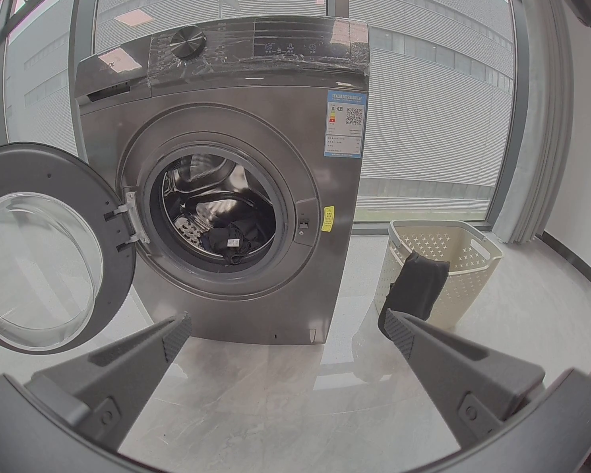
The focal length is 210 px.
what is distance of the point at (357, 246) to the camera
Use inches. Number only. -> 45.6
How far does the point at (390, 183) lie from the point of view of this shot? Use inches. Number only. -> 46.7
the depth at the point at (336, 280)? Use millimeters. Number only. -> 484
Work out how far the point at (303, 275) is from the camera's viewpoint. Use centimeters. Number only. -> 47.1
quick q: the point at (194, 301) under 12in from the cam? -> No
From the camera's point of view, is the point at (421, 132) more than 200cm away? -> No
